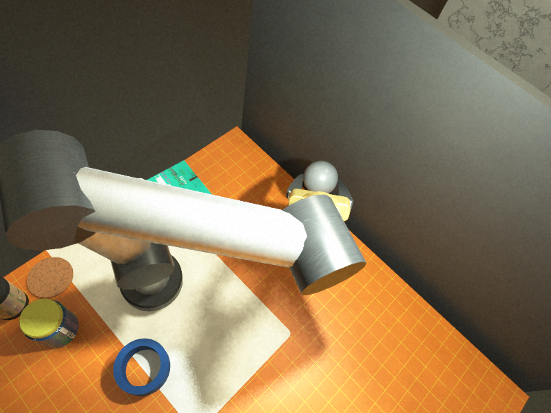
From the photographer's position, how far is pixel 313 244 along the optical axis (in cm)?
55.4

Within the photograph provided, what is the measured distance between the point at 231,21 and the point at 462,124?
6.926ft

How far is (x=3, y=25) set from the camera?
7.143 feet

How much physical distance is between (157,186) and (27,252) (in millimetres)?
1392

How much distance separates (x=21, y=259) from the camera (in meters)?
1.599

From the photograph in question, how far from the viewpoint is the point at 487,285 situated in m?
0.855

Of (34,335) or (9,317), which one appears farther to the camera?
(9,317)

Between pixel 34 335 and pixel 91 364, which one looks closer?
pixel 34 335

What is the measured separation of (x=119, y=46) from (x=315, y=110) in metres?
1.740

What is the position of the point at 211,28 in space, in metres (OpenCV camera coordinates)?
(-0.384, -1.063, 2.389)

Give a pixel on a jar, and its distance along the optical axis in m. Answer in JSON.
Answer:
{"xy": [48, 323], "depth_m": 0.759}

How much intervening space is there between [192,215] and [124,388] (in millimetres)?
469

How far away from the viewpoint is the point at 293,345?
90.9cm

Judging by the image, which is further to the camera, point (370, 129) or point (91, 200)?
point (370, 129)

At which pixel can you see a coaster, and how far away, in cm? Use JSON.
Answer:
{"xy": [49, 277], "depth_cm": 90.3}

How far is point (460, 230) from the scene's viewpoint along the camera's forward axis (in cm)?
81.9

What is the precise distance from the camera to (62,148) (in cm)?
50.0

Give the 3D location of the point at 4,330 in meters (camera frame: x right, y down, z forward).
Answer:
(-0.571, 0.262, 0.844)

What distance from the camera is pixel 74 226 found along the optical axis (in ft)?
1.643

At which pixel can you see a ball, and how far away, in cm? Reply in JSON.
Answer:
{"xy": [320, 177], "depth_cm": 79.1}
